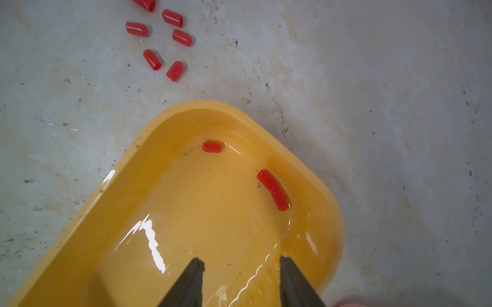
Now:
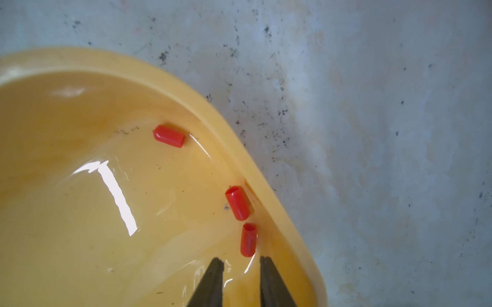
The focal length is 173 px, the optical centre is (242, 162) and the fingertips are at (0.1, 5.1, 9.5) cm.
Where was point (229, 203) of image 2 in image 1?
[261, 181]
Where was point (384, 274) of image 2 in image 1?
[401, 254]
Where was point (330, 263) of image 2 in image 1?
[347, 244]
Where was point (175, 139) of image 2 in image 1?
[216, 148]
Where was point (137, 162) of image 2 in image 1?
[196, 171]
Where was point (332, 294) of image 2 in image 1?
[356, 276]
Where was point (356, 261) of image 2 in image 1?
[370, 242]
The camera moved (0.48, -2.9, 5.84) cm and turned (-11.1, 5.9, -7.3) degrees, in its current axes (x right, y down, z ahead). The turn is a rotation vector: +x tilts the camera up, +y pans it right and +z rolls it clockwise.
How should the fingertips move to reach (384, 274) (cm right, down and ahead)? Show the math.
In image 1: (401, 254)
Lens distortion: small
Corrected for the turn = (401, 254) rotated by (11.1, -5.9, 7.3) degrees = (351, 225)
Shift in y = 225 - 274 = -49 px
Pixels from centre = 225 - 162 = 63 px
Depth = (focal length * move down - pixels from centre * move ahead) / shift = (173 * (-2.9) - 63 * 5.84) / (-49) = (-501.7 - 367.92) / (-49) = -869.62 / (-49) = 17.7 cm
Right of the camera: about 14.7 cm
Down from the camera: about 10.7 cm
From the fingertips = (right, down, depth) - fingertips = (14.7, 10.7, 17.7) - (0.1, 5.1, 9.5) = (14.6, 5.6, 8.2) cm
Between the fingers? no
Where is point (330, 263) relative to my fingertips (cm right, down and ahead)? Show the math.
In image 1: (347, 244)
Lens distortion: small
Corrected for the turn = (347, 244) rotated by (11.1, -5.9, 7.3) degrees = (310, 213)
Shift in y = 213 - 263 = -50 px
Pixels from centre = 213 - 162 = 51 px
Depth = (focal length * move down - pixels from centre * move ahead) / shift = (173 * (-2.9) - 51 * 5.84) / (-50) = (-501.7 - 297.84) / (-50) = -799.54 / (-50) = 16.0 cm
Right of the camera: about 8.2 cm
Down from the camera: about 8.7 cm
From the fingertips = (right, down, depth) - fingertips = (8.2, 8.7, 16.0) - (0.1, 5.1, 9.5) = (8.1, 3.6, 6.5) cm
Between the fingers? no
